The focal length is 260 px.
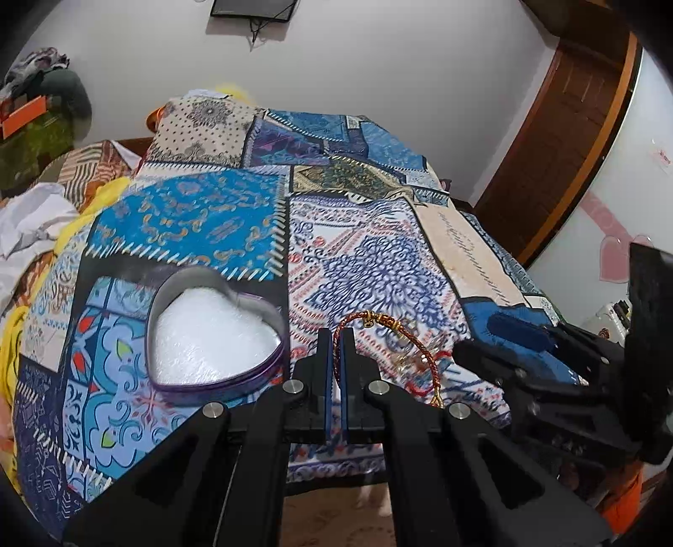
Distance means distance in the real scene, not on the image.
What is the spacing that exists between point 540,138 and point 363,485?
87.21 inches

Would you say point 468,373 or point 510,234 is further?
point 510,234

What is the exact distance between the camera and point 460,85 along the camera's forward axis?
1.246 m

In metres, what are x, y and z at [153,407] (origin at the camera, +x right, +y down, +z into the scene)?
(-0.122, 0.090, 0.121)

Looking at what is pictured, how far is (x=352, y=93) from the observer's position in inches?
48.01

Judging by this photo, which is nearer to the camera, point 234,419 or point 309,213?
point 234,419

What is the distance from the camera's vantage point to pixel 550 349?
0.134 m

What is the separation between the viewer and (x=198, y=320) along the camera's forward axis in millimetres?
158

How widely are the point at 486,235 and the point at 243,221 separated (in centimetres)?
39.8

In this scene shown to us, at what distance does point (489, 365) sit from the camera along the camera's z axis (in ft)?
0.398

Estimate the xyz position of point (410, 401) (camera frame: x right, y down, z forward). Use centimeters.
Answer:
(2.3, 4.1, 7.2)

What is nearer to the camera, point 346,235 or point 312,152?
point 346,235

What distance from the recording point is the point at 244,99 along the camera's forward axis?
1.093 m

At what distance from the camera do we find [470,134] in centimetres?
157.1

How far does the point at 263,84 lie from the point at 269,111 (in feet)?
2.478

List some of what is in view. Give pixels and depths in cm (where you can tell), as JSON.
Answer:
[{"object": "wooden door", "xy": [564, 138]}, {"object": "purple heart-shaped tin", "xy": [215, 333], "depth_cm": 15.6}]

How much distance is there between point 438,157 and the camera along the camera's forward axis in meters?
1.700

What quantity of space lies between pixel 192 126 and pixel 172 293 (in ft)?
1.507
